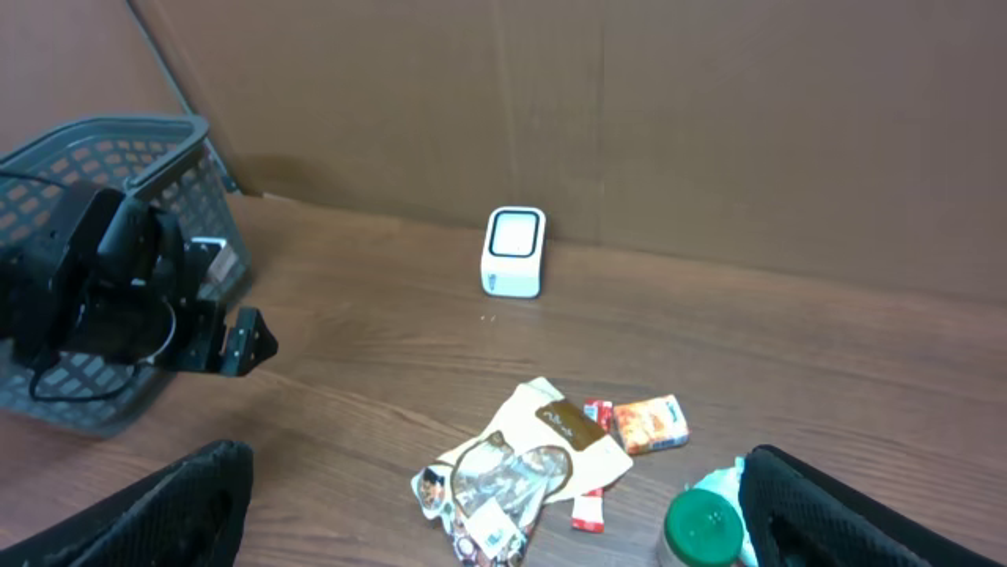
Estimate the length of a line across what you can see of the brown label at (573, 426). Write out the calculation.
True span ≈ 6.5 cm
Opposite edges: (549, 405), (592, 442)
Apparent span = √((592 - 549)² + (442 - 405)²) = 57 px
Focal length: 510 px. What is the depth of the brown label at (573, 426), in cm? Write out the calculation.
Depth = focal length × true span / apparent span = 510 × 6.5 / 57 = 58.2 cm
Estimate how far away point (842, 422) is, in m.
0.58
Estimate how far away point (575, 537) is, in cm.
53.6
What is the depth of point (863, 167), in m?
0.61
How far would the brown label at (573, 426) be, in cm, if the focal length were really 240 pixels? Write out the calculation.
Depth = focal length × true span / apparent span = 240 × 6.5 / 57 = 27.4 cm
